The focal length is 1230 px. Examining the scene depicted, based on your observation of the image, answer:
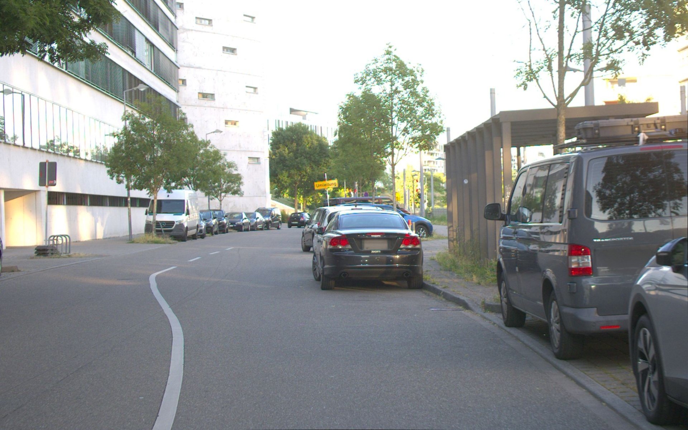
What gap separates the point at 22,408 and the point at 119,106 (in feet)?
198

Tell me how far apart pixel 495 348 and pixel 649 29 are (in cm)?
560

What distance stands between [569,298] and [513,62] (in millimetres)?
6842

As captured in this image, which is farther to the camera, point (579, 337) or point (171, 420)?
point (579, 337)

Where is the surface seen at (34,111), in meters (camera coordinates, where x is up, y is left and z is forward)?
(4.15, 13.00, 51.93)

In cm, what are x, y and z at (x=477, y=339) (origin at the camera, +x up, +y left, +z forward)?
(-141, -149, 1349)

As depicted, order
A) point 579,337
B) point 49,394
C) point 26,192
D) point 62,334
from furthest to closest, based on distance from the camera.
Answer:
1. point 26,192
2. point 62,334
3. point 579,337
4. point 49,394

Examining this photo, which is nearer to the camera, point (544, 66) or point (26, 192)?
point (544, 66)

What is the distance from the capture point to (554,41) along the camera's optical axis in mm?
16414

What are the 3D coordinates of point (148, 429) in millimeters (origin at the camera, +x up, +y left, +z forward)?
(-1483, 1315, 8359)

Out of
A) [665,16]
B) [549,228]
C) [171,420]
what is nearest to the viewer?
[171,420]

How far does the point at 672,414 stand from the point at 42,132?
45.4 metres

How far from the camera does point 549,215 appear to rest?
38.8 feet

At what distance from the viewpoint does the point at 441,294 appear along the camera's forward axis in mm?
20271

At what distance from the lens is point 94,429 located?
8.29 metres

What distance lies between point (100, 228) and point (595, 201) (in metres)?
53.4

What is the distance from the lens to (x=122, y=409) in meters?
9.08

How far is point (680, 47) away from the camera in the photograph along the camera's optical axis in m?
16.7

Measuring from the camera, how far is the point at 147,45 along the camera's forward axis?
78.1m

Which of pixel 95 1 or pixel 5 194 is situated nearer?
pixel 95 1

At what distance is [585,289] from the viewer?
10.6m

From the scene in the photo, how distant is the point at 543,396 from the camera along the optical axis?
9.61 meters

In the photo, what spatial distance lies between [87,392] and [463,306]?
890cm
